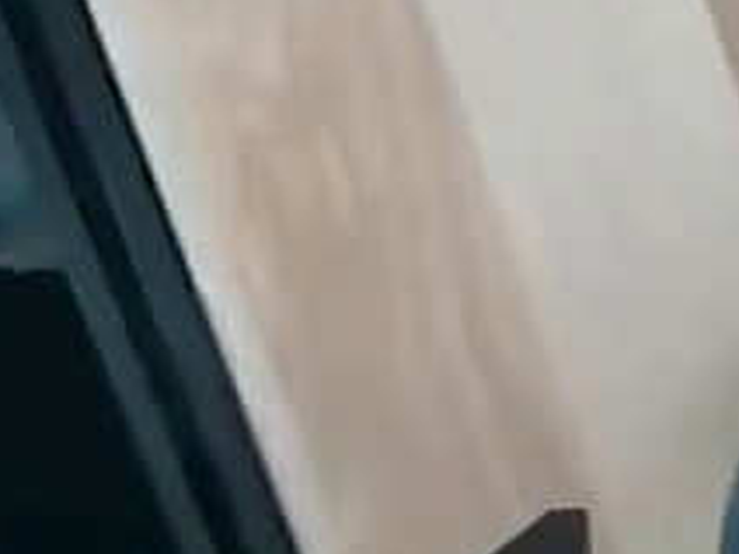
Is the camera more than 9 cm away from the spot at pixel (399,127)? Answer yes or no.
Yes
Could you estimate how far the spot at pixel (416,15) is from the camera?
About 18 cm.
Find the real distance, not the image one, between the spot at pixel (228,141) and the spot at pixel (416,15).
Around 4 cm, point to point.
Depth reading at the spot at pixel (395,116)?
The depth is 19 cm.
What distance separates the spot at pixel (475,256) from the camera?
Somewhere near 18 cm.
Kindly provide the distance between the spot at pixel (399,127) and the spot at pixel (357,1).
Best guess: 2 cm.
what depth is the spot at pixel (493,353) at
Depth: 18 cm.
